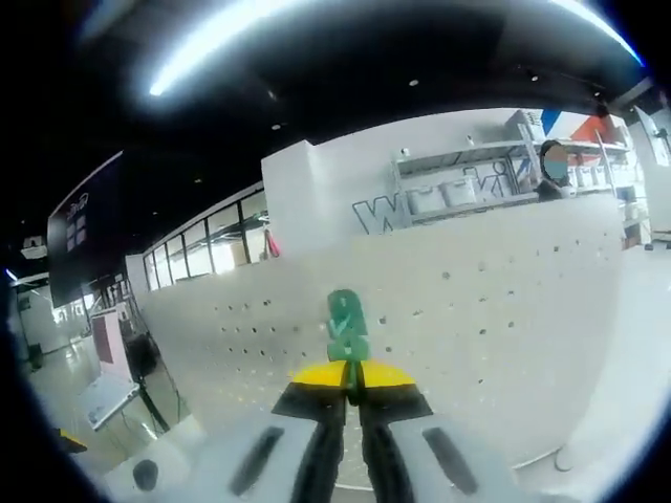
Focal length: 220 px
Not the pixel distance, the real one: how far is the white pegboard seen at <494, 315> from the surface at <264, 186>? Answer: About 3.11 m.
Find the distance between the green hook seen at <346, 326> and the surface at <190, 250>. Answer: About 5.68 m.
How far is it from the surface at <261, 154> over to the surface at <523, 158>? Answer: About 3.55 m.
